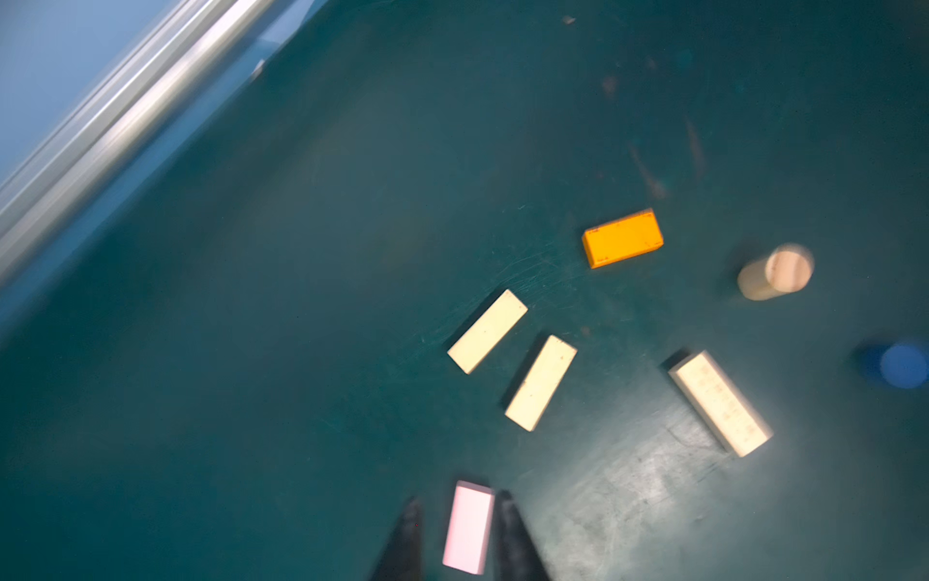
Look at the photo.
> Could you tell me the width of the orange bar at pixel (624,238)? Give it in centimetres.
about 3.2cm
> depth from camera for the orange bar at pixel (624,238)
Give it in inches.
about 10.9in
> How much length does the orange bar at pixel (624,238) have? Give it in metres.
about 0.063m
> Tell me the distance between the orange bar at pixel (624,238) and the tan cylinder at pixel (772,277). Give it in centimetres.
about 10.8cm
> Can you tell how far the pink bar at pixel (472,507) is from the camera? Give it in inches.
about 10.5in
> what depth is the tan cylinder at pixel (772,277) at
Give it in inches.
about 9.8in
